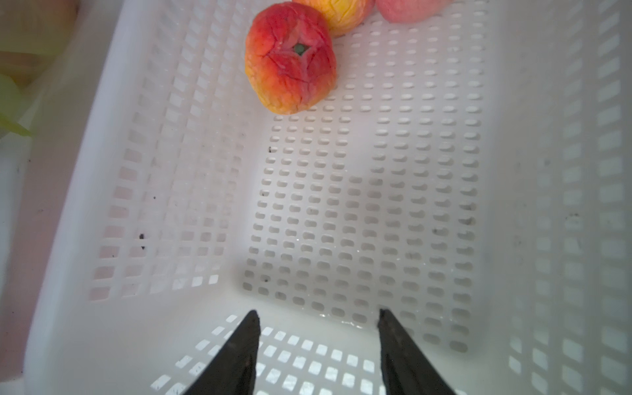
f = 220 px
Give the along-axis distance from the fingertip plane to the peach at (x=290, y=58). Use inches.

around 4.7 inches

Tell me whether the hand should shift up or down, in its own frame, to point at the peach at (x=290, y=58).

up

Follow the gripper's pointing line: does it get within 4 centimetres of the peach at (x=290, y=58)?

no

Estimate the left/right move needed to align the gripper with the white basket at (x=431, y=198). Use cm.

right 8.1 centimetres

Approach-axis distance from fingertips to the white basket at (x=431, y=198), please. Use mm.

around 81 millimetres

